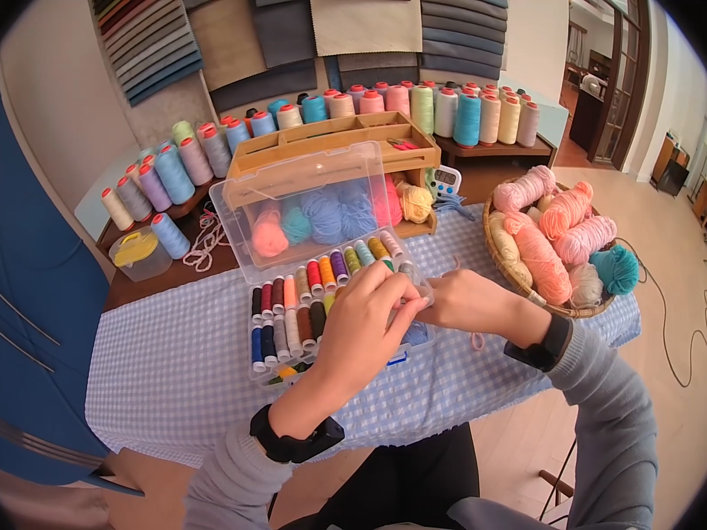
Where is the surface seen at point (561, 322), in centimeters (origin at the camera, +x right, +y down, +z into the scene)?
(22.3, 5.9, 22.2)

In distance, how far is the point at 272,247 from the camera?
0.428 m

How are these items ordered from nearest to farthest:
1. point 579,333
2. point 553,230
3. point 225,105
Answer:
point 579,333
point 553,230
point 225,105

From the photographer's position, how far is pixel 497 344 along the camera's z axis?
1.115ft

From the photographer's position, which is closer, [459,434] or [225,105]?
[459,434]

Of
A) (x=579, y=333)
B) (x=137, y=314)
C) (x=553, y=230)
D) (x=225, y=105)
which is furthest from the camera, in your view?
(x=225, y=105)

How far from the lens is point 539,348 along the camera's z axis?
0.226 meters

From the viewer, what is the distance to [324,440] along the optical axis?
244mm

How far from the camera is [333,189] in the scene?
18.97 inches

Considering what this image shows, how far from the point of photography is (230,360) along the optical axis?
0.360m

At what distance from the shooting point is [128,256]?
16.74 inches

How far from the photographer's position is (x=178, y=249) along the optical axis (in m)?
0.485

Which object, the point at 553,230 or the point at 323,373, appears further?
the point at 553,230

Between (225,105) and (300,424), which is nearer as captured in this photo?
(300,424)

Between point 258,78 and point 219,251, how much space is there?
1.262 feet

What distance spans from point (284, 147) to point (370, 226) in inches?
7.65

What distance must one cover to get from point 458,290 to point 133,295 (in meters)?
0.643

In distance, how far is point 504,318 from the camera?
0.254 m

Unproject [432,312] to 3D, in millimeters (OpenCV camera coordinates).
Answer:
(85, 50, 282)

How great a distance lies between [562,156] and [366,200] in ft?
9.714

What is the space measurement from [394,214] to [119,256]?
1.905ft

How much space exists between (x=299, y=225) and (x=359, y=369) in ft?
0.917

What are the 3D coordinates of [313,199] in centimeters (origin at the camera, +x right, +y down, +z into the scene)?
(-6.4, -10.7, 43.4)
